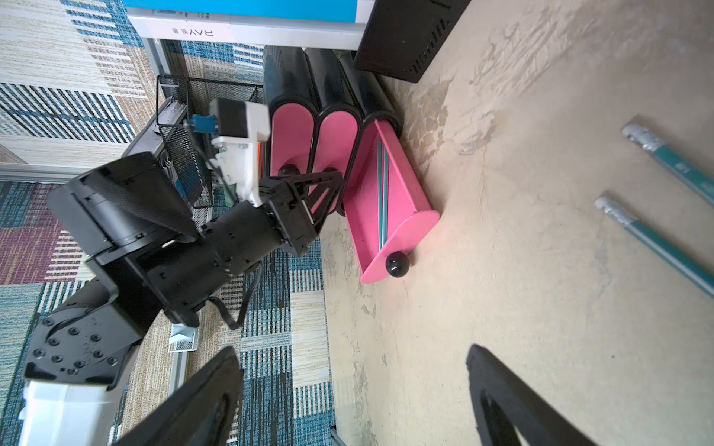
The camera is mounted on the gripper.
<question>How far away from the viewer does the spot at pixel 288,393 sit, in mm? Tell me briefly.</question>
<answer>Around 730 millimeters.</answer>
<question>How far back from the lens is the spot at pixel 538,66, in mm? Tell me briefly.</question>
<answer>About 184 millimeters from the camera.</answer>
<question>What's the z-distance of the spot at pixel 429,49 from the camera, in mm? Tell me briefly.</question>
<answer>Depth: 283 millimeters.</answer>
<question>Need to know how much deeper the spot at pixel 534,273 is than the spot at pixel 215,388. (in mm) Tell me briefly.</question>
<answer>107 millimeters, approximately.</answer>
